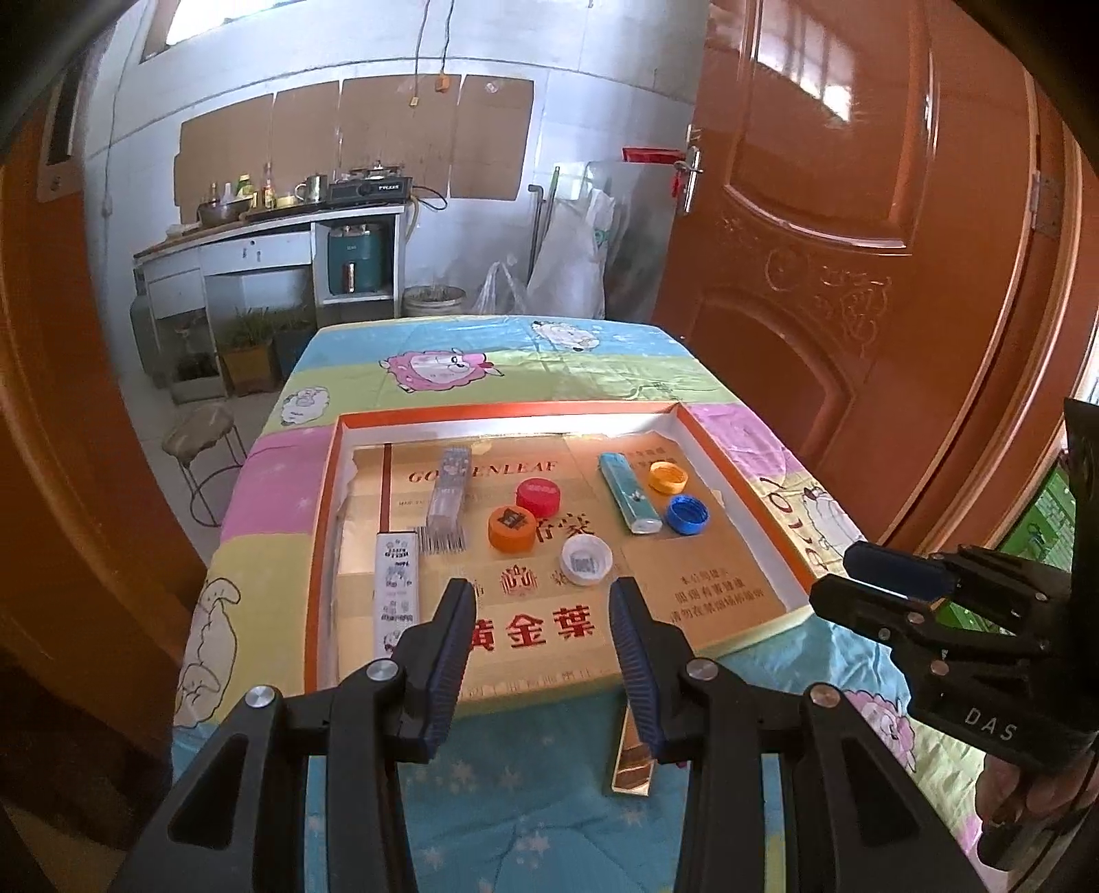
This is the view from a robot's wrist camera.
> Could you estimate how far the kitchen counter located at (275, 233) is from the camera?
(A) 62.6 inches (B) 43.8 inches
(B) 43.8 inches
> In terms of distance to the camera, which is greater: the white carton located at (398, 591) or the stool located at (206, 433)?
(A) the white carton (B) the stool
(B) the stool
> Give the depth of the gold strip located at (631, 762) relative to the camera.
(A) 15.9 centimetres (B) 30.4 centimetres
(A) 15.9 centimetres
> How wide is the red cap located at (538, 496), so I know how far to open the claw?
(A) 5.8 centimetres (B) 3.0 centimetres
(B) 3.0 centimetres
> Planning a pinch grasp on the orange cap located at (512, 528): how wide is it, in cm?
3.0 centimetres
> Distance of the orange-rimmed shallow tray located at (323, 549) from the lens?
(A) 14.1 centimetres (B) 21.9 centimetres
(B) 21.9 centimetres
